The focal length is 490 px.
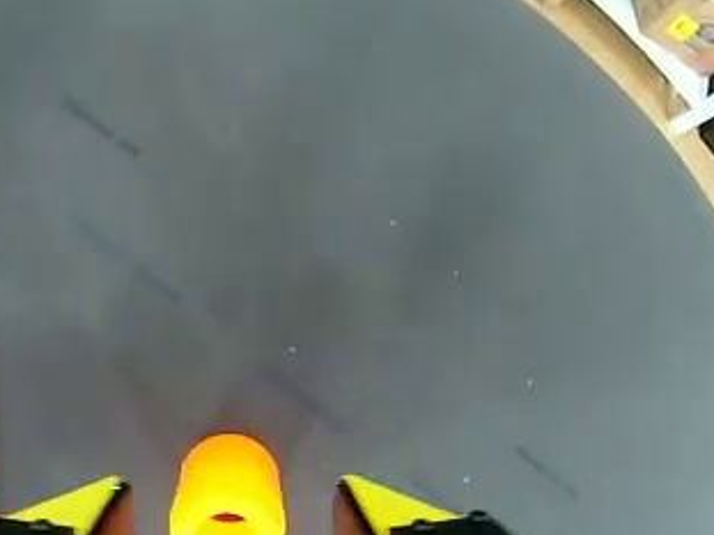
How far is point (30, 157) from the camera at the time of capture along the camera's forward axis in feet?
0.480

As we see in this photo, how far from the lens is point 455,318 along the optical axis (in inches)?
6.77

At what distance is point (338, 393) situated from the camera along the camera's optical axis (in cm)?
15.9

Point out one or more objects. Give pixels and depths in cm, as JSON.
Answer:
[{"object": "orange cylinder", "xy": [230, 506], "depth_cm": 10.3}]

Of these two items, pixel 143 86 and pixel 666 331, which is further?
pixel 666 331

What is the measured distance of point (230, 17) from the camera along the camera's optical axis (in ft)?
0.564

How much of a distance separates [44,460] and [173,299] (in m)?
0.074

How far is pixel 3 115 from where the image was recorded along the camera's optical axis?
14.6cm

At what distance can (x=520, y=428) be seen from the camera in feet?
0.565

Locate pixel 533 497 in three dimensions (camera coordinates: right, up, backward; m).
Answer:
(0.075, -0.088, -0.170)

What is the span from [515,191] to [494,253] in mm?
28

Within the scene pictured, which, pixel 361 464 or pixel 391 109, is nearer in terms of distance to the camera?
pixel 361 464

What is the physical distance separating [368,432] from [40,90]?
7.02 inches

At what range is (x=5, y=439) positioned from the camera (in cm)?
12.9

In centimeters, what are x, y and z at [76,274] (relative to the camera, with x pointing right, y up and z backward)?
(-9.4, -0.1, -14.5)

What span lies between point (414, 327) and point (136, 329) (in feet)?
0.310

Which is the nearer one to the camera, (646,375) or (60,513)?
(60,513)

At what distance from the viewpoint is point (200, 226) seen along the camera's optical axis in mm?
157
